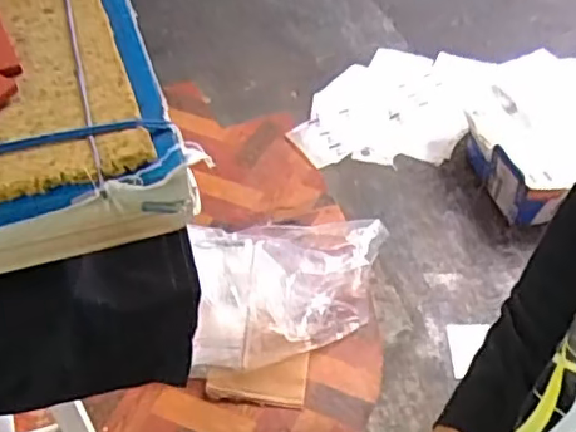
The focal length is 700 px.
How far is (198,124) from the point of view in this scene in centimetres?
224.2

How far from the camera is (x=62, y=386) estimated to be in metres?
0.575

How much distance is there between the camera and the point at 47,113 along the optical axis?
1.576 feet

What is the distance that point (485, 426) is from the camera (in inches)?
14.04

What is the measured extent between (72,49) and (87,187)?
14.3 centimetres

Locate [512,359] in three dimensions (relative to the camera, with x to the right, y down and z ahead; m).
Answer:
(0.115, 0.074, 0.355)

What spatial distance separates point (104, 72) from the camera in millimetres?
508

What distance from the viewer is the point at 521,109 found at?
2169 mm

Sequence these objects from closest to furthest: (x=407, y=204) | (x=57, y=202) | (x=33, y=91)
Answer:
(x=57, y=202)
(x=33, y=91)
(x=407, y=204)

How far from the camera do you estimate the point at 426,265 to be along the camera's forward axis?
72.01 inches

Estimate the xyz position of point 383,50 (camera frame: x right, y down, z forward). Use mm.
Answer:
(341, -586, 2600)

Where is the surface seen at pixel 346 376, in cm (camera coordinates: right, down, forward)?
(13.2, 36.5, 155.4)

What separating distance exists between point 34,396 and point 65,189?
0.228 m

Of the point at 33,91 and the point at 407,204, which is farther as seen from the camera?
the point at 407,204

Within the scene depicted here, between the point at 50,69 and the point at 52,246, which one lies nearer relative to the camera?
the point at 52,246

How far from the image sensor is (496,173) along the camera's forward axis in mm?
1986

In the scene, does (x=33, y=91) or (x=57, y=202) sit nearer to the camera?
(x=57, y=202)

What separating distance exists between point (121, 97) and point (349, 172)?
1627mm

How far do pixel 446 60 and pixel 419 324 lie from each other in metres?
1.161

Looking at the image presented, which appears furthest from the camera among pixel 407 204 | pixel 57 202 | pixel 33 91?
pixel 407 204

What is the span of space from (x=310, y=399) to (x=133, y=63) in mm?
1121

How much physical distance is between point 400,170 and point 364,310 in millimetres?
591

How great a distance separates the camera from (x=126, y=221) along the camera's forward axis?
1.517ft
